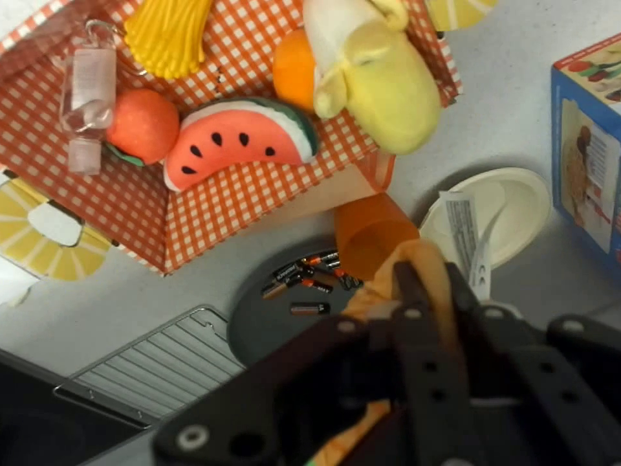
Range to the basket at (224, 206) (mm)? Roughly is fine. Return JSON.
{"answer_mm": 368}
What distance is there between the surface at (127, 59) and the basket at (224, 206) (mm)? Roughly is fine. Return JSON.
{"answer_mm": 122}
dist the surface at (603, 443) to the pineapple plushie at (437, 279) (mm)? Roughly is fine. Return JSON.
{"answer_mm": 78}
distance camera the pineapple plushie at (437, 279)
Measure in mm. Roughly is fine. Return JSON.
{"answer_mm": 148}
